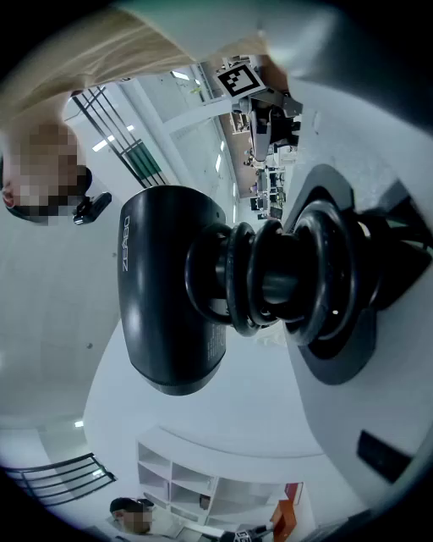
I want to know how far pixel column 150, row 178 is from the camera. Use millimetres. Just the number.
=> 2538
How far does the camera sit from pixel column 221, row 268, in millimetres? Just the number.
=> 77
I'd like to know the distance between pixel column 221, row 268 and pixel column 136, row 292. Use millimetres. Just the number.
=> 57
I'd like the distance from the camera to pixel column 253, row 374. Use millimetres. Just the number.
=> 663
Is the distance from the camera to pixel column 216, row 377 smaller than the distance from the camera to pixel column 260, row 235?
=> No
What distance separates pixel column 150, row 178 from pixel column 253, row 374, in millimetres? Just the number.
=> 3988
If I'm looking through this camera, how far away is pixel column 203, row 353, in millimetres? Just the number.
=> 86
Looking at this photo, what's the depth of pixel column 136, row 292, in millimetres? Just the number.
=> 74
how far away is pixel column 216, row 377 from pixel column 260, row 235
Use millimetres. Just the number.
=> 968
